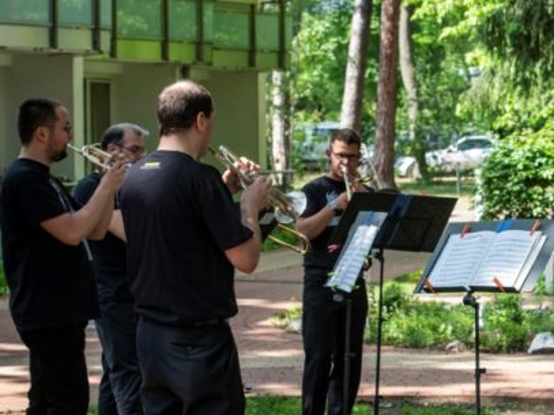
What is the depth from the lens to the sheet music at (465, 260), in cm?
684.0
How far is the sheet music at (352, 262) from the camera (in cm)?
724.2
